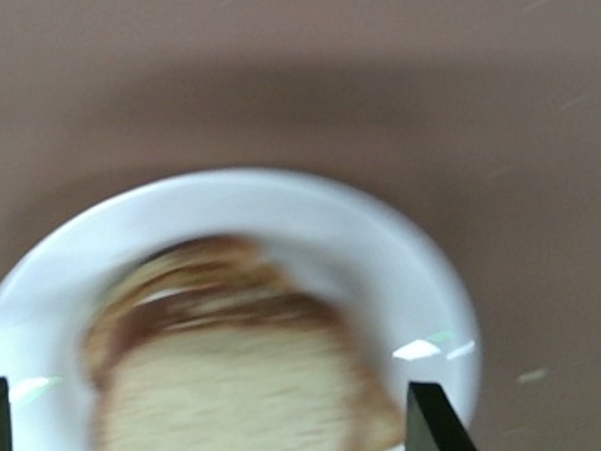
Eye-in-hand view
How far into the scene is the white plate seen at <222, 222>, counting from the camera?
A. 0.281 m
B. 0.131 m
A
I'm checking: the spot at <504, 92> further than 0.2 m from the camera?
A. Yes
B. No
A
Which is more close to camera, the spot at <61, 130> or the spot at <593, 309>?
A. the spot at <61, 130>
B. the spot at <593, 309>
A
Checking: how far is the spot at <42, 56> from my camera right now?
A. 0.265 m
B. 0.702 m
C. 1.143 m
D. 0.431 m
A
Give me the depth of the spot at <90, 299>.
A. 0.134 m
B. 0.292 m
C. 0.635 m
B
